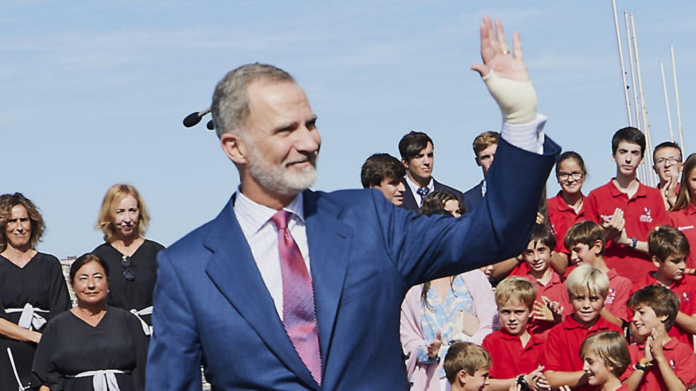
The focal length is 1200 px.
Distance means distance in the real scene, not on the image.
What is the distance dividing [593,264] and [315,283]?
4.92 metres

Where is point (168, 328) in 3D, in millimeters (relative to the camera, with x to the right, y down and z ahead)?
(-484, 358, 3244)

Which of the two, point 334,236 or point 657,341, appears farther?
point 657,341

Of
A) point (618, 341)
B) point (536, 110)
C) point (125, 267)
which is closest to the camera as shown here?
point (536, 110)

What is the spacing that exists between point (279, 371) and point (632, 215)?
578 centimetres

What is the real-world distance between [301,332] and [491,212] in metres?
0.61

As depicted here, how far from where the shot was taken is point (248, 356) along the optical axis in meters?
3.16

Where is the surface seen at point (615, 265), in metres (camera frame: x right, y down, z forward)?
(1.85, 0.48, 8.30)

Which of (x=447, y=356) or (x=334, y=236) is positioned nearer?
(x=334, y=236)

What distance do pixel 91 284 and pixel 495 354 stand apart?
2.63 m

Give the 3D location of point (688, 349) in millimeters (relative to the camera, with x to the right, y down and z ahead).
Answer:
(2061, 931, 7266)

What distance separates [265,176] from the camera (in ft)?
10.5

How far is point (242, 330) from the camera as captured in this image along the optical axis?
10.4ft

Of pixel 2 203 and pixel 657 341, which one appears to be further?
pixel 2 203

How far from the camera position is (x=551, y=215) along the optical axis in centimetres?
855

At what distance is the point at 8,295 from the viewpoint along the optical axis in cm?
845

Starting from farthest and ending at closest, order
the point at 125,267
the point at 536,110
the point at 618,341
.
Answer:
the point at 125,267 > the point at 618,341 > the point at 536,110

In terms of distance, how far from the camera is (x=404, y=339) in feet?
23.2

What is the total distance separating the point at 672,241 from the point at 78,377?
12.9ft

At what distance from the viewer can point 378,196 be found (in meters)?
3.34

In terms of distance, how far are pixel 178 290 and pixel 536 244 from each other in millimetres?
4687

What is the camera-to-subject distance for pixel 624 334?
293 inches

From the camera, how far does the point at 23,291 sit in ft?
27.7
